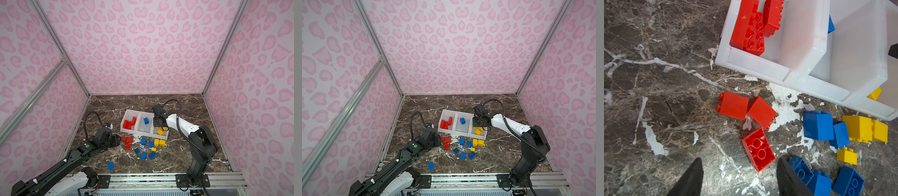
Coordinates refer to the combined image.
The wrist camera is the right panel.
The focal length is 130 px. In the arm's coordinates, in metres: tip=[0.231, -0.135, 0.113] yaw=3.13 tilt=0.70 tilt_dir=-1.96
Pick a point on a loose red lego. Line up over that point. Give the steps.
Loose red lego: at (758, 149)
Where the gripper would land: (715, 140)
Error right in the picture: about 0.060 m
Error up in the picture: about -0.012 m
Picture right, in the arm's axes = (cos(yaw), sin(yaw)) = (cos(3.13), sin(3.13)) = (-1.000, 0.012)
Picture up, in the arm's axes = (-sin(yaw), cos(yaw)) = (-0.012, -1.000)
Move = error right * picture right + error up * picture up = 0.060 * (-1.000, 0.012) + (-0.012) * (-0.012, -1.000) = (-0.060, 0.013) m
Target = tip + move = (0.231, -0.135) + (-0.060, 0.013) = (0.171, -0.122) m
Distance to move = sqrt((-0.060)^2 + 0.013^2) = 0.061 m
Lined up already (within 0.02 m)? 0.061 >= 0.02, so no
